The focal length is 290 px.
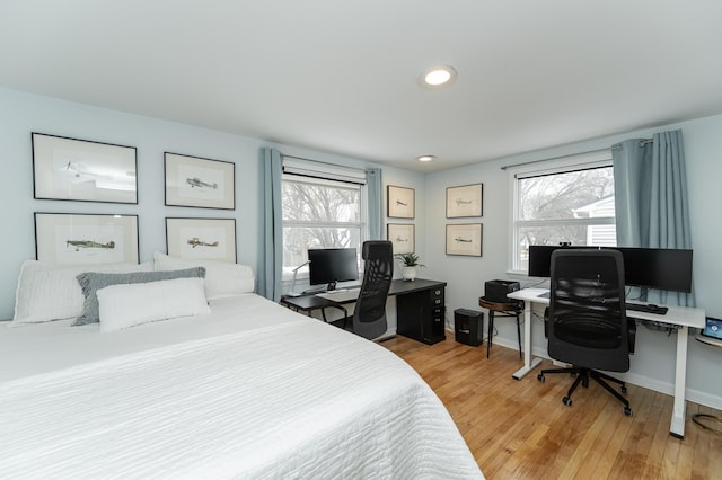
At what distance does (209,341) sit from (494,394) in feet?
7.57

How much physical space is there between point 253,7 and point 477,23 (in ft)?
3.16

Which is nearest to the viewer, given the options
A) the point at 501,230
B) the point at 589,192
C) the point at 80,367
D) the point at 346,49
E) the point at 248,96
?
the point at 80,367

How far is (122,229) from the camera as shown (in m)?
2.17

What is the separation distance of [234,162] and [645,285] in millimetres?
3704

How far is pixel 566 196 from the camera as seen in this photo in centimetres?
315

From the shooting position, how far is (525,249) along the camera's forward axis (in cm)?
347

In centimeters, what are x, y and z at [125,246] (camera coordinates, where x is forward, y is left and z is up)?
(218, 178, -5)

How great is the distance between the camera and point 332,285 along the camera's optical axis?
3.20 m

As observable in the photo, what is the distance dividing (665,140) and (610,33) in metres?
1.73

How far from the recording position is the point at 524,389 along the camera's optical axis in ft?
8.39

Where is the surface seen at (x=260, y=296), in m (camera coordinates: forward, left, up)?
(2.44, 0.85, -0.48)

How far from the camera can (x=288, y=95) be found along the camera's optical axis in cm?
193

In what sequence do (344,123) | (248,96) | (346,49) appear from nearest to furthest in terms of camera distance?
(346,49) < (248,96) < (344,123)

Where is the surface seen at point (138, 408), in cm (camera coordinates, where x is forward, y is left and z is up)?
(89, 69, -52)

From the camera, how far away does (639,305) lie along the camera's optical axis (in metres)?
2.36

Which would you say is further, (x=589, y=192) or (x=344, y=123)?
(x=589, y=192)

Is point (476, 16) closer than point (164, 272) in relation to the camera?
Yes

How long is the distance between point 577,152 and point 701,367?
211 cm

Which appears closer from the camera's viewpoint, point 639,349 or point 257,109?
point 257,109

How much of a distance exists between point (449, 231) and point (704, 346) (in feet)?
8.32

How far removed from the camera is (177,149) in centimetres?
241

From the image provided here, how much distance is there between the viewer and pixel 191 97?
1.96 meters
